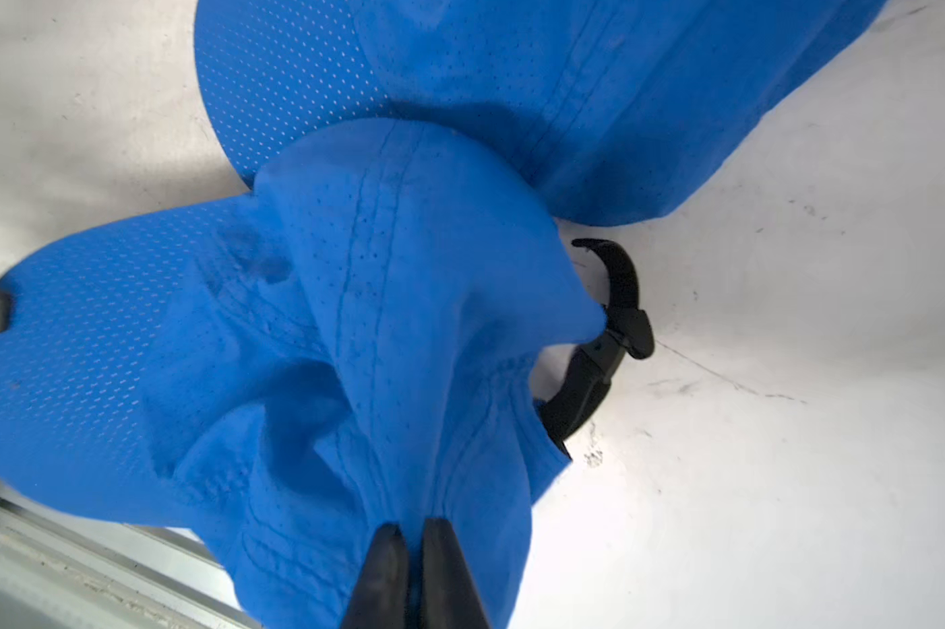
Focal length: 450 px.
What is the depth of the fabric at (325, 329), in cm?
14.7
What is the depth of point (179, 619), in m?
0.285
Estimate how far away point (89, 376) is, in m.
0.175
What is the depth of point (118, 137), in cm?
26.8
